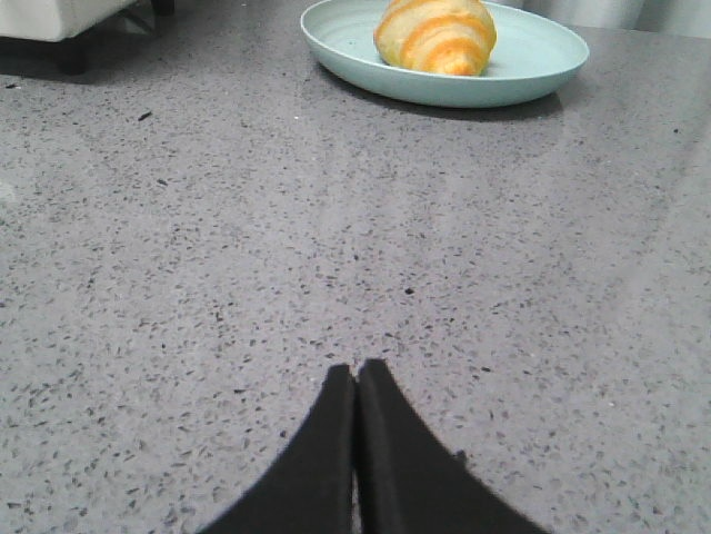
Comparing how far the spot at pixel (558, 282) and the spot at pixel (357, 369) are from the camera, the nearer is the spot at pixel (357, 369).
From the lens, the spot at pixel (391, 411) is about 3.6 inches away.
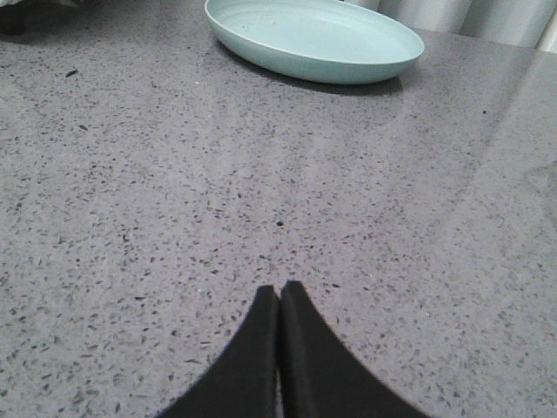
Comparing how far the spot at pixel (2, 372) and the spot at pixel (320, 18) are from the camera, the nearer is the spot at pixel (2, 372).
From the lens, the spot at pixel (22, 382) is about 5.2 inches away.
